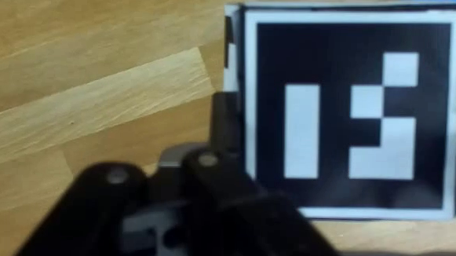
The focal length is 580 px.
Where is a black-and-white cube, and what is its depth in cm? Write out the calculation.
Position in the image: (349, 67)
Opposite edges: (346, 4), (346, 217)
Size in the image = 217 - 4 = 213 px
Real size ≈ 5.5 cm
Distance = focal length · real size / size in the image = 580 · 5.5 / 213 = 15.0 cm
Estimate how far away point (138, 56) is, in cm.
30.8
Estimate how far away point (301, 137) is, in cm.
14.9
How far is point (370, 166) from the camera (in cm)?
14.8
